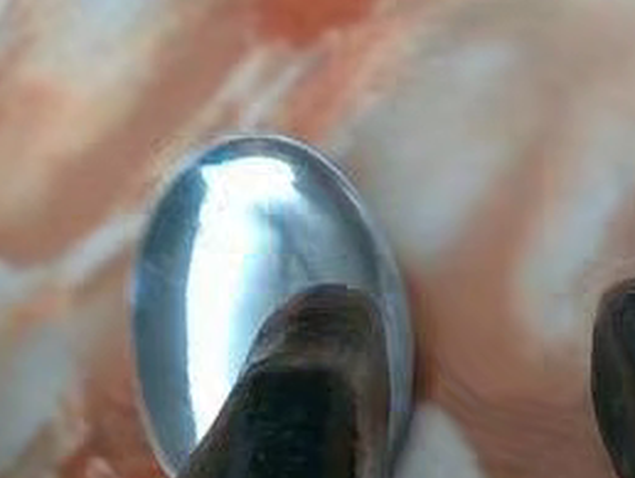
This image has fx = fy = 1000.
**Question:** What's the distance to the spot at pixel (520,109) from the camera position? I need it in cm. Leave out the unit.
**Answer:** 15.5

**Question:** I'd like the distance from the camera to the spot at pixel (303,43). I need it in cm. Leave out the unit.
**Answer:** 18.4

**Question:** is the spot at pixel (249,427) further away than 3 cm from cam
(yes/no)
**Answer:** Yes.

**Question:** If I'm looking through this camera, how far away is the spot at pixel (340,181)? I need it in cm. Leave out the unit.
**Answer:** 15.6

**Question:** What distance separates the spot at pixel (303,43) from the spot at pixel (340,181)? I need it in cm. Leave out the unit.
**Answer:** 4.0

**Question:** Estimate depth: the spot at pixel (276,358). I need it in cm. Leave out the unit.
**Answer:** 8.4

